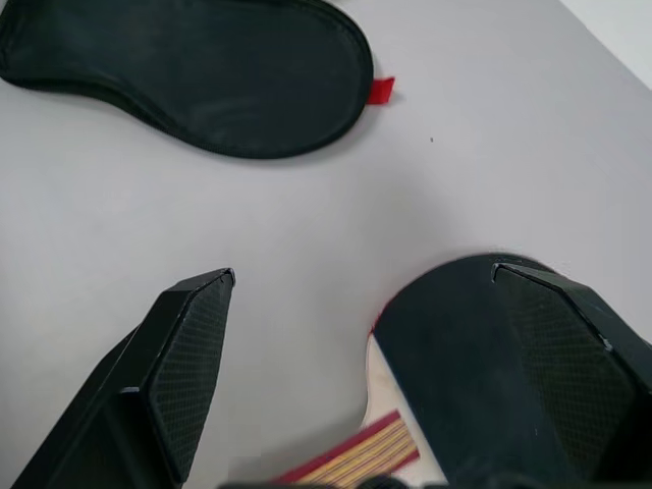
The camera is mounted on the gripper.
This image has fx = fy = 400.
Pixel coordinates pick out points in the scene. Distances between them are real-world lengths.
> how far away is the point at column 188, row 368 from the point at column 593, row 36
18.5 inches.
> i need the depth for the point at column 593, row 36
14.8 inches.
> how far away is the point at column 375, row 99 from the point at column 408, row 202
3.5 inches.
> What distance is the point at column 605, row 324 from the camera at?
2.7 inches.
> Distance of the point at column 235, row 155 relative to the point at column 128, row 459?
8.9 inches.
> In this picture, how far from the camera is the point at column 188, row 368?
2.9 inches.
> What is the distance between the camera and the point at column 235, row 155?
10.5 inches.
